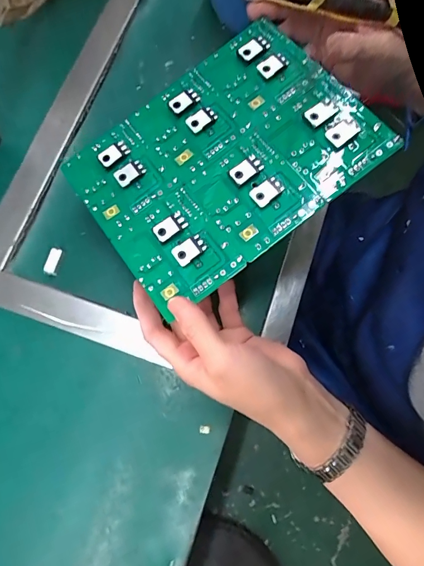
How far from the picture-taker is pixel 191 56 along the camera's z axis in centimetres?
42.5

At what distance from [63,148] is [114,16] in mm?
171

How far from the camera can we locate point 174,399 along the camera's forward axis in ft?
1.05

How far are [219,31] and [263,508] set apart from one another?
3.476 ft

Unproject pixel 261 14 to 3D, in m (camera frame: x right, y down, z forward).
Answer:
(0.043, -0.231, 0.326)

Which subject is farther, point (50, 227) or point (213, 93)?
point (50, 227)

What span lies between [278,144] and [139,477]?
28.9 centimetres

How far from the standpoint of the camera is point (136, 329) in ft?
1.09

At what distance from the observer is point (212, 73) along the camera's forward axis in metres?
0.32

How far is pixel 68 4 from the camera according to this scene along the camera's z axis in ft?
1.54

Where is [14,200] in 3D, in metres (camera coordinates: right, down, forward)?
(-0.190, -0.080, 0.364)

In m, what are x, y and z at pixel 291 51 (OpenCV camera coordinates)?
(0.065, -0.190, 0.310)

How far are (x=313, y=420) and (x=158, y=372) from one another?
13.7 cm

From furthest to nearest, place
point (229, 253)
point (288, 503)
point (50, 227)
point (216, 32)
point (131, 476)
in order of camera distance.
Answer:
point (288, 503) → point (216, 32) → point (50, 227) → point (131, 476) → point (229, 253)

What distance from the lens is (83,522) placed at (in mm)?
303

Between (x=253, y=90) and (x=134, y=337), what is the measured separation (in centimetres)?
23.1

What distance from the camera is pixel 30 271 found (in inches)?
13.41

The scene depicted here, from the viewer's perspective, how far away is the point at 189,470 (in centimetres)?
30.6

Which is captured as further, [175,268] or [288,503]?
[288,503]

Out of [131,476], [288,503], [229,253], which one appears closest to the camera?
[229,253]

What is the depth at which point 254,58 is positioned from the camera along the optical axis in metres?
0.31

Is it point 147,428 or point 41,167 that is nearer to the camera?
point 147,428

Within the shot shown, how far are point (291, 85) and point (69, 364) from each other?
298 mm
